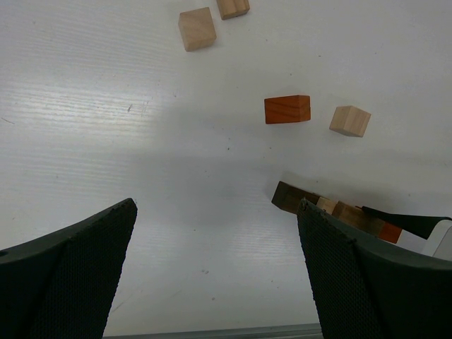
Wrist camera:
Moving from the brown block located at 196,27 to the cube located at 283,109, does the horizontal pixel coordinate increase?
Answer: Yes.
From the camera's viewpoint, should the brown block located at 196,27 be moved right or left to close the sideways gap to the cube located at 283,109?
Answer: Right.
